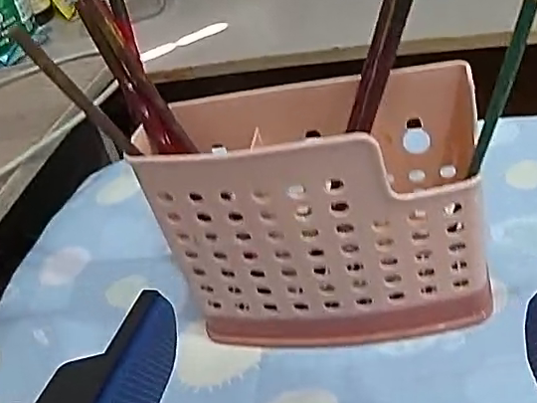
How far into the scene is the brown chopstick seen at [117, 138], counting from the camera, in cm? 31.1 centimetres from the camera.
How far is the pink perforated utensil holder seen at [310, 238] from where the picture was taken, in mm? Around 326 millimetres.
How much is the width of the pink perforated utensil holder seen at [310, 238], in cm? Looks like 18.0 centimetres.
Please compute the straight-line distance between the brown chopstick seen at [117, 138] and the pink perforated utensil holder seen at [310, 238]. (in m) About 0.116 metres, straight-line.
